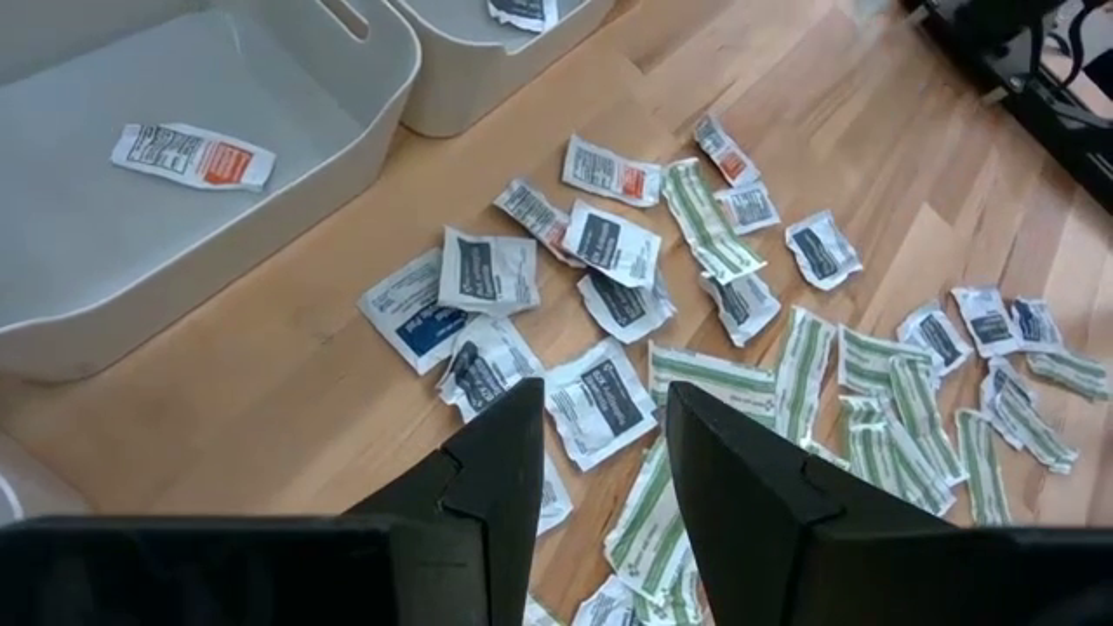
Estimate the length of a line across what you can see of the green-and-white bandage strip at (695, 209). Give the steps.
Actual size ≈ 8.4 cm
Edges: (667, 167), (740, 275)
Size in pixels = sqrt((740 - 667)^2 + (275 - 167)^2) = 130 px
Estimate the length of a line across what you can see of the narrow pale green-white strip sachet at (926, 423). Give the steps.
Actual size ≈ 8.3 cm
Edges: (904, 358), (947, 483)
Size in pixels = sqrt((947 - 904)^2 + (483 - 358)^2) = 132 px
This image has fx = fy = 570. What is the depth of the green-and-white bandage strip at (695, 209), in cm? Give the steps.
Distance = focal length * actual size / size in pixels = 570 * 8.4 / 130 = 36.8 cm
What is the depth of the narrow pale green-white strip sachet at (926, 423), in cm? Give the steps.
Distance = focal length * actual size / size in pixels = 570 * 8.3 / 132 = 35.8 cm
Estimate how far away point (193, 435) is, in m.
0.226
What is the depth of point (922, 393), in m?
0.376
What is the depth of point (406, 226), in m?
0.288
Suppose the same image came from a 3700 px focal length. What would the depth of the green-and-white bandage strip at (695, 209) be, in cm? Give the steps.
Distance = focal length * actual size / size in pixels = 3700 * 8.4 / 130 = 239.1 cm
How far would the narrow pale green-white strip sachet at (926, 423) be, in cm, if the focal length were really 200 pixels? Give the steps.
Distance = focal length * actual size / size in pixels = 200 * 8.3 / 132 = 12.6 cm
